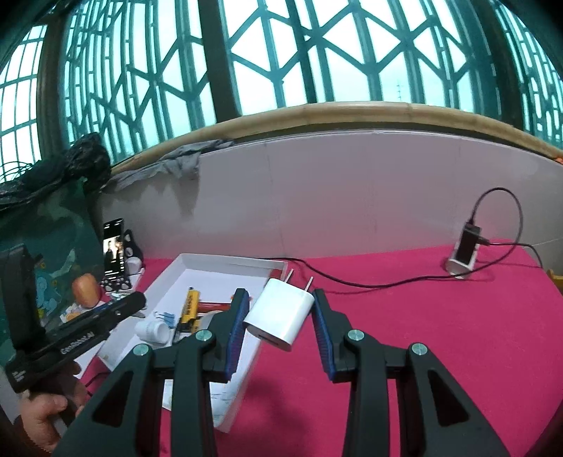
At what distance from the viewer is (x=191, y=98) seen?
525mm

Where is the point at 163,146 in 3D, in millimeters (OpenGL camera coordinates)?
(-263, 209, -414)

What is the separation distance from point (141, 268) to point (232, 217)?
0.976 feet

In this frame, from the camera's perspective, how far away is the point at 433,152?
1.024 ft

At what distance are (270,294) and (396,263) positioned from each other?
0.369 metres

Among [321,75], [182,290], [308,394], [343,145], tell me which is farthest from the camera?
[321,75]

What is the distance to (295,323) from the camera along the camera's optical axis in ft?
0.319

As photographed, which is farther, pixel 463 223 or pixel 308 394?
pixel 463 223

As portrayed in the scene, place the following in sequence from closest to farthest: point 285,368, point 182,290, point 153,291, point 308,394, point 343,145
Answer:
point 308,394 → point 285,368 → point 343,145 → point 153,291 → point 182,290

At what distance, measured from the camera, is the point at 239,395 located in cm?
20.6

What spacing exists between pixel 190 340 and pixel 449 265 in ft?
1.427

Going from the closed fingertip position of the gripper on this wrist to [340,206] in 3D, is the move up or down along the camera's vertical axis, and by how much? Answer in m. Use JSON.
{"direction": "up", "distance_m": 0.096}

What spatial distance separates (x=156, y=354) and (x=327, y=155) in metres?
0.372

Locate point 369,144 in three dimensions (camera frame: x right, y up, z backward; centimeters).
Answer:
(16.0, 16.4, -33.3)

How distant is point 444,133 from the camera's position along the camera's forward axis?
305mm

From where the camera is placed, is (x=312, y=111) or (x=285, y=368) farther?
(x=312, y=111)

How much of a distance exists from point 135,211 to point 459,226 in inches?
31.25

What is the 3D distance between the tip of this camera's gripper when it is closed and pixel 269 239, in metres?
0.331

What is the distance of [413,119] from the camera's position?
1.062 ft

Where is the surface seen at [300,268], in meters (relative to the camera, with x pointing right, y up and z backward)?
(0.043, -0.061, -0.433)

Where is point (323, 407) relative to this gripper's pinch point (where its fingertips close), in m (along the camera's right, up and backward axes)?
(0.050, -0.161, -0.061)

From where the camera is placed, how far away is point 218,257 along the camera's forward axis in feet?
1.433

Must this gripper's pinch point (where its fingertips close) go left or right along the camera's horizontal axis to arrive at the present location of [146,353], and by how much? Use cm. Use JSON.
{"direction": "left", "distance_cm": 5.2}

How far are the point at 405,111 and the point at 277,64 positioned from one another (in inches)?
14.56

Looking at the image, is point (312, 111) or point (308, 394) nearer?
point (308, 394)

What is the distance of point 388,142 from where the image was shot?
32.4cm

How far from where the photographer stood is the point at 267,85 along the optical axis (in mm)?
500
